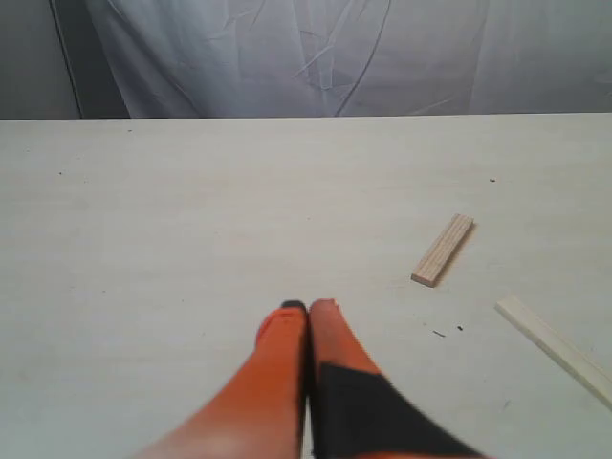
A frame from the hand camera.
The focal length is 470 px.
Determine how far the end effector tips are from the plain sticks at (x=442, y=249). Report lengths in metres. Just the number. 0.324
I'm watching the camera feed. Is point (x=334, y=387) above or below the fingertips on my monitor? below
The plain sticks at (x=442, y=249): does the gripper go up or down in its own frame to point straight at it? down
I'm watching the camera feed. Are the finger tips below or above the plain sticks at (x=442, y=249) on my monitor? below
